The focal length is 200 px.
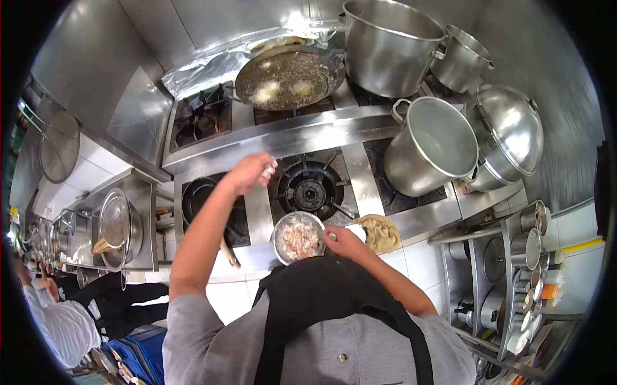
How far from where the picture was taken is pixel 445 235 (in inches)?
52.37

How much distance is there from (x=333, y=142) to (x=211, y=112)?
58.8 cm

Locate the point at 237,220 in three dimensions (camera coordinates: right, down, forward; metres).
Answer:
(-0.262, 0.113, 0.690)

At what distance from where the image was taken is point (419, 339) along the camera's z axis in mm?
174

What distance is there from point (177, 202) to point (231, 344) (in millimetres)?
731

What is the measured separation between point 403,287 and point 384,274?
5.9cm

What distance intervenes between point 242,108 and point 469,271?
1.789 metres

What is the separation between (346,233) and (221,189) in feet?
1.058

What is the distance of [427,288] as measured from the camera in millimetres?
1262

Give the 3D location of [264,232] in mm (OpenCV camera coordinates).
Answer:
(-156, 153, 679)

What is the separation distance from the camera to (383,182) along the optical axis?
28.59 inches

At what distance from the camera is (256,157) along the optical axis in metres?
0.417

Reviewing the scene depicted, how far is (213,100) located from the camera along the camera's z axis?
739 mm

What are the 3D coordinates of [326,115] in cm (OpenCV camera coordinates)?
(7.7, -31.9, 80.2)

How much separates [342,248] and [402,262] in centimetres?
111.5

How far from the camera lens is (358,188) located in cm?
70.6

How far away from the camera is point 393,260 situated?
132.7 cm

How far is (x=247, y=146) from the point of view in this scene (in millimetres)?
787
